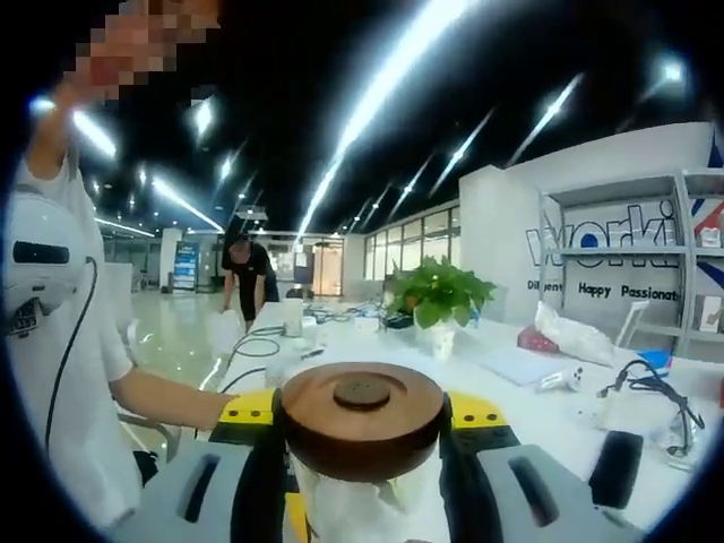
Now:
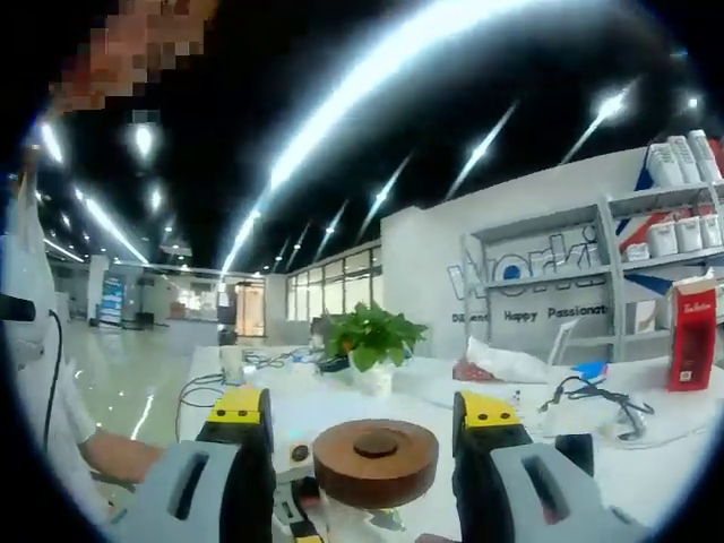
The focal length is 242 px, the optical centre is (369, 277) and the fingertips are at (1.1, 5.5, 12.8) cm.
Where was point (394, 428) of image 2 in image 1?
[390, 373]
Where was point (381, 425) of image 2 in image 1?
[375, 370]
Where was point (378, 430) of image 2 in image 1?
[368, 374]
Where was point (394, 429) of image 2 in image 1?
[388, 374]
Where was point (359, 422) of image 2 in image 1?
[350, 364]
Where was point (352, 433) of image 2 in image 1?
[333, 377]
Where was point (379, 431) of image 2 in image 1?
[369, 376]
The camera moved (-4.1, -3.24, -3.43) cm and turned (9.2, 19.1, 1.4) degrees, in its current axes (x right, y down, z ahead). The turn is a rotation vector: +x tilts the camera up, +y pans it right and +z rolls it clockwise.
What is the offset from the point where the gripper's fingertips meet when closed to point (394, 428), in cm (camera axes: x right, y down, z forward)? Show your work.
Match in image 1: (390, 373)
Lens distortion: noticeable, but triangulation still works here
Without the rotation = (390, 373) rotated by (-9.2, -19.1, -1.4) degrees = (309, 426)
Shift in x = 309 - 394 = -85 px
Pixels from centre = 309 - 369 = -60 px
Depth = (focal length · move right - pixels from centre · move ahead) / shift = (242 · (-4.1) - (-60) · (-3.43)) / (-85) = (-992.2 - 205.8) / (-85) = -1198 / (-85) = 14.1 cm
Right of the camera ≈ 1.7 cm
Down from the camera ≈ 10.3 cm
Offset = (right, down, depth) - fingertips = (1.7, 10.3, 14.1) - (1.1, 5.5, 12.8) = (0.6, 4.8, 1.3) cm
Between the fingers? no
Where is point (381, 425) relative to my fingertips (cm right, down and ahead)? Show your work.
Match in image 1: (375, 370)
Lens distortion: noticeable, but triangulation still works here
Without the rotation = (375, 370) rotated by (-9.2, -19.1, -1.4) degrees = (292, 425)
Shift in x = 292 - 381 = -89 px
Pixels from centre = 292 - 369 = -77 px
Depth = (focal length · move right - pixels from centre · move ahead) / shift = (242 · (-4.1) - (-77) · (-3.43)) / (-89) = (-992.2 - 264.11) / (-89) = -1256.31 / (-89) = 14.1 cm
Right of the camera ≈ 0.8 cm
Down from the camera ≈ 10.0 cm
Offset = (right, down, depth) - fingertips = (0.8, 10.0, 14.1) - (1.1, 5.5, 12.8) = (-0.3, 4.5, 1.3) cm
Between the fingers? no
